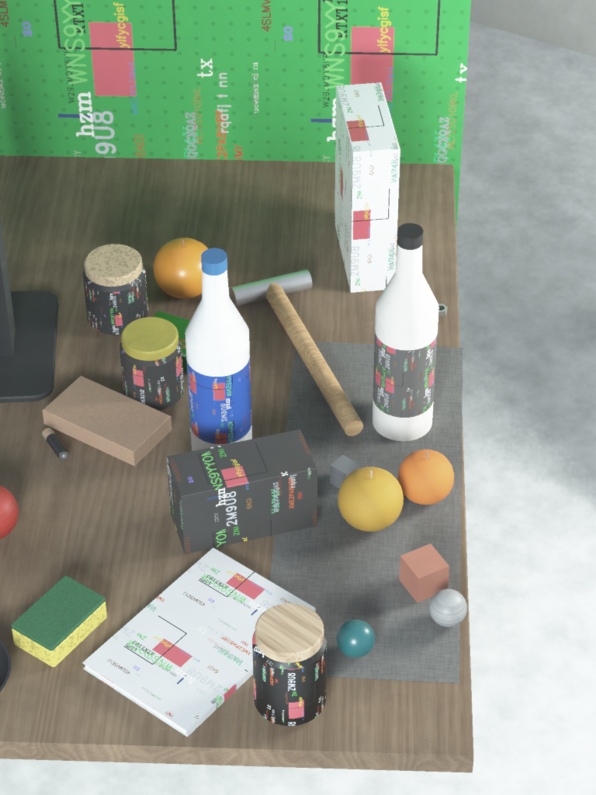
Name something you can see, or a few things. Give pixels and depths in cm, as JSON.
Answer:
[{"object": "box", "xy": [243, 491], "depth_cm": 225.1}, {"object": "hammer", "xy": [300, 338], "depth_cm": 254.8}]

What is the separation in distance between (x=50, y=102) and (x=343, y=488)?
2.864 ft

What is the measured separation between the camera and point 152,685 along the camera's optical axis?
83.87 inches

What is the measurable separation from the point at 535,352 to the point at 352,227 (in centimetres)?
129.1

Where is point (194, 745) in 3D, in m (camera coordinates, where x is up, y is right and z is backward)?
(-0.374, -0.111, -2.083)

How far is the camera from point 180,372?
2.465 metres

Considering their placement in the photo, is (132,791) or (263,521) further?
(132,791)

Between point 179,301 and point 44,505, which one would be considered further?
point 179,301

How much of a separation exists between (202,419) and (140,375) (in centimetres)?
12.6

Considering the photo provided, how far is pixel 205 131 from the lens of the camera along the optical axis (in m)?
2.863

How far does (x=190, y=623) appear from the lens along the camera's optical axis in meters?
2.198

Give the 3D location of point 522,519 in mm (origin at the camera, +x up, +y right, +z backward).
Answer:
(-218, 401, -3465)

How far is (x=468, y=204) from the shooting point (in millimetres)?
4170

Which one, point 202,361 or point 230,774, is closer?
point 202,361

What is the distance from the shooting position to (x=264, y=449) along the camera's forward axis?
2.285 metres

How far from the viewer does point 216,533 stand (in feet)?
7.494

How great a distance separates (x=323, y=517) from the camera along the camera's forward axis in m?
2.337

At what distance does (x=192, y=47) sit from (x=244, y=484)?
2.627 ft
